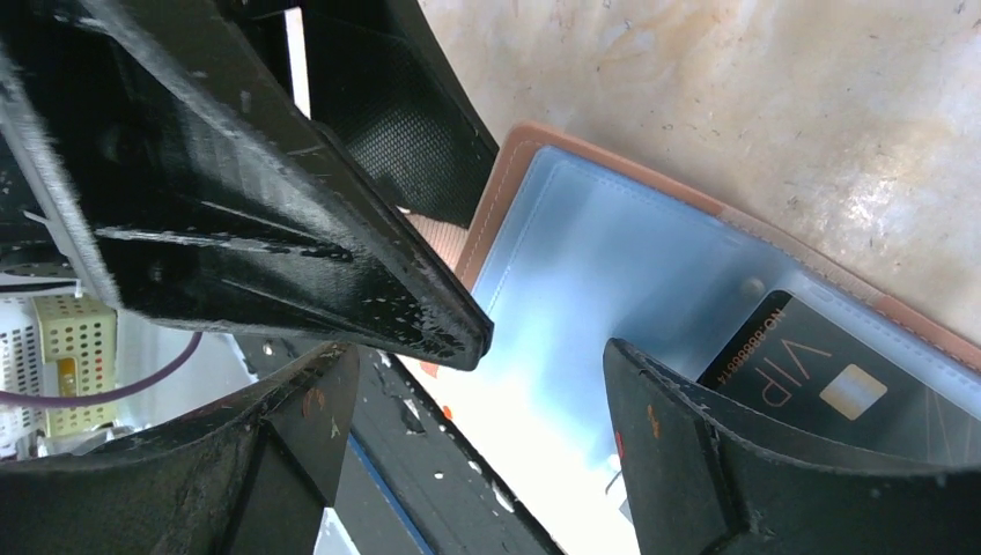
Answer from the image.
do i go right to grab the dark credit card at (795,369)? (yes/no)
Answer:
yes
